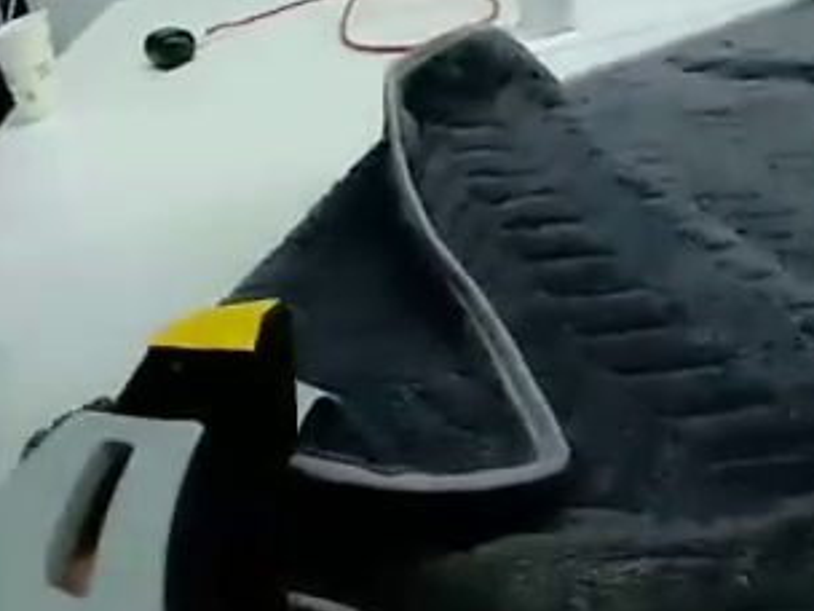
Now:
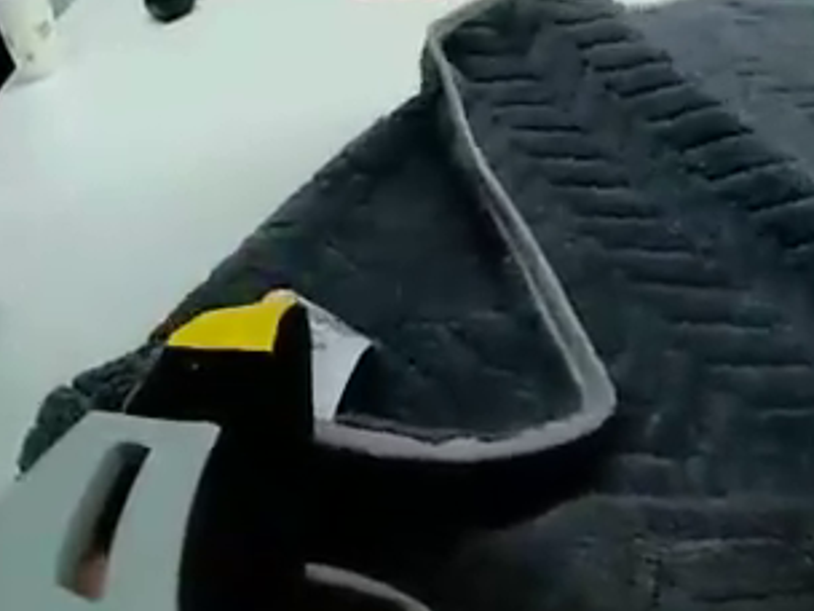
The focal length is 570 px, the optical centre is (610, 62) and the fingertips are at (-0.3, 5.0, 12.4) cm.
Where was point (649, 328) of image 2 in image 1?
[602, 381]
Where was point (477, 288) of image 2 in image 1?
[438, 352]
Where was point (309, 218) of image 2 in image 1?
[278, 280]
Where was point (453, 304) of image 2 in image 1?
[415, 365]
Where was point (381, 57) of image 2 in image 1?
[364, 117]
